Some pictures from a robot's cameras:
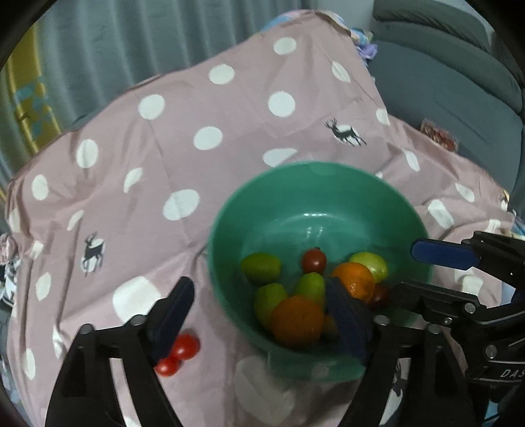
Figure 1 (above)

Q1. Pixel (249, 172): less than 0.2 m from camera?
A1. No

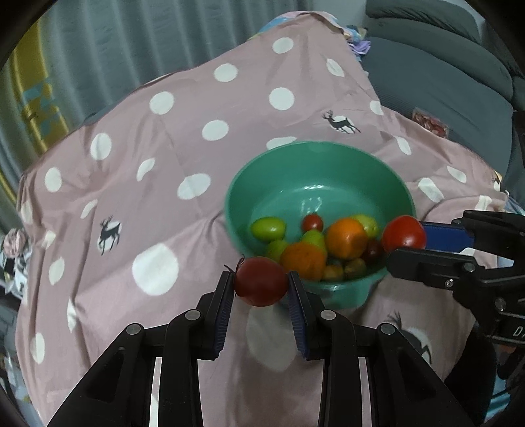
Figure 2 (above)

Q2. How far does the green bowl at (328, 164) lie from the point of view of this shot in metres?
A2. 0.270 m

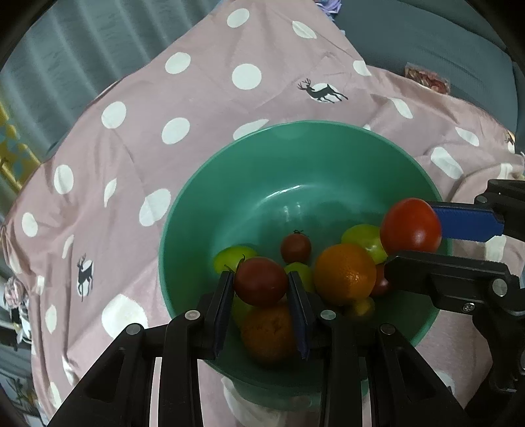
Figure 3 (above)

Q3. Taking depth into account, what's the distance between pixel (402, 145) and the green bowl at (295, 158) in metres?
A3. 0.195 m

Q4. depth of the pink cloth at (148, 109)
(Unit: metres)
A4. 0.358 m

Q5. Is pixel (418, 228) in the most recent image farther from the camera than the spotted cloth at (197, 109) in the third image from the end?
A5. No

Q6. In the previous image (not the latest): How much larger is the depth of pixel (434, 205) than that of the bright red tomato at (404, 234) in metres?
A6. 0.168 m

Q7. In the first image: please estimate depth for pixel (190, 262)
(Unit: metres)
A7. 0.212 m

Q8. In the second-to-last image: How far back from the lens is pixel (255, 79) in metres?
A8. 0.460 m

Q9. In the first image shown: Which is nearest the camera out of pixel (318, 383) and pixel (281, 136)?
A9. Pixel (318, 383)

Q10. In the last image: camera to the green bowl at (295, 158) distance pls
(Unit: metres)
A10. 0.194 m

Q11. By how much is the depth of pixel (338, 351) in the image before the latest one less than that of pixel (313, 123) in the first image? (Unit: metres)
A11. 0.386 m

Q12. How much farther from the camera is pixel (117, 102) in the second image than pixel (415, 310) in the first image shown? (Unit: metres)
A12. 0.308 m

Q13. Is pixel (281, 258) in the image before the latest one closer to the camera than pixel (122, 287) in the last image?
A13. Yes

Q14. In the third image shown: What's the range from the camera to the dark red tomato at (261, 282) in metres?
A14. 0.105 m

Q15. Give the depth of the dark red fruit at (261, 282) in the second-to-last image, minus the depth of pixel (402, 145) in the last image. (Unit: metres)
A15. -0.132 m

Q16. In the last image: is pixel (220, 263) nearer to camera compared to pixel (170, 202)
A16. Yes

